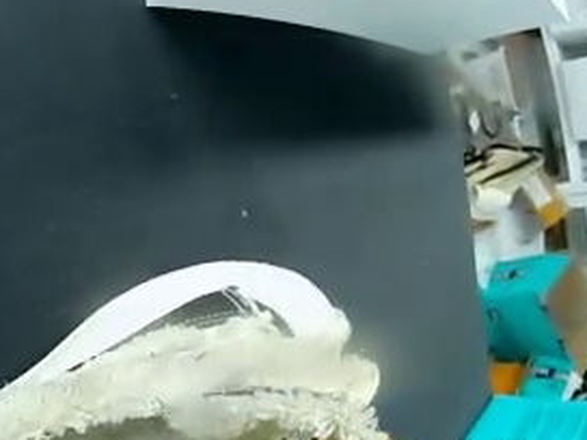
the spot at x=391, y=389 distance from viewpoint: 31.5 centimetres
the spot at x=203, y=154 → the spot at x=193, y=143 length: 0.8 centimetres
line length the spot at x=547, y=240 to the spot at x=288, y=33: 206.7 centimetres
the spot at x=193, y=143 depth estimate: 21.6 centimetres
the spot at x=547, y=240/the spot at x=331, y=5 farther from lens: The spot at x=547, y=240
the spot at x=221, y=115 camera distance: 23.0 centimetres
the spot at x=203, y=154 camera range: 22.0 centimetres
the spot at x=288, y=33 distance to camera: 27.0 centimetres
